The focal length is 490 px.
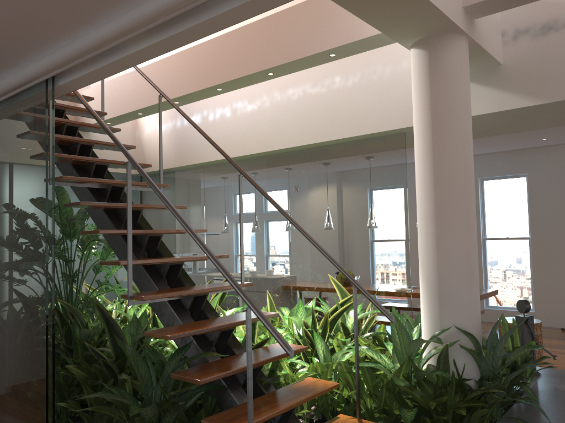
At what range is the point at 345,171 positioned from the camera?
4.25 metres

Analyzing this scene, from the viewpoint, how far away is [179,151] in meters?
5.48

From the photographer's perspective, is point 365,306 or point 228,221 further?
point 228,221

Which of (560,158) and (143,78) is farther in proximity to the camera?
(560,158)

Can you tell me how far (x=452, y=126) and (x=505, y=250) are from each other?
5824 millimetres

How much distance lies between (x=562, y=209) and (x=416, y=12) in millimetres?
5969

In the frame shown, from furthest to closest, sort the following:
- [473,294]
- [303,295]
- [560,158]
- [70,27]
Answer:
[560,158], [303,295], [473,294], [70,27]

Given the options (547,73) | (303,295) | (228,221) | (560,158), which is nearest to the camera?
(547,73)

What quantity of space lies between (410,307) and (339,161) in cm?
137

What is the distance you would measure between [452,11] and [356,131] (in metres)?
1.52

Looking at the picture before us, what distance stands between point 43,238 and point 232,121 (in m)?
2.77

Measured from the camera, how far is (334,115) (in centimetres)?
416

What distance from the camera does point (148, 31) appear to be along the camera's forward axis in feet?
6.73

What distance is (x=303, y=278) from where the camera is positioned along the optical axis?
178 inches

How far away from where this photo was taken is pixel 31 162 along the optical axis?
8.50ft

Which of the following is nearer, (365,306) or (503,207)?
(365,306)

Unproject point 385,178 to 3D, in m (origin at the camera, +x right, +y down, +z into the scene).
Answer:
(0.85, -0.27, 4.00)

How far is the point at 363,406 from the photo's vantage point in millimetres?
2584

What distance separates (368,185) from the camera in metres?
4.11

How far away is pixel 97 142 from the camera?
3.50m

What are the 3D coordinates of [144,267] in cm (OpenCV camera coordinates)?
(-78, 32, 278)

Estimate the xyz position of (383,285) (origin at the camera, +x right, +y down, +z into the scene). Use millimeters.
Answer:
(826, 601, 3992)

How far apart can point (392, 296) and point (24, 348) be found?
2.63 meters
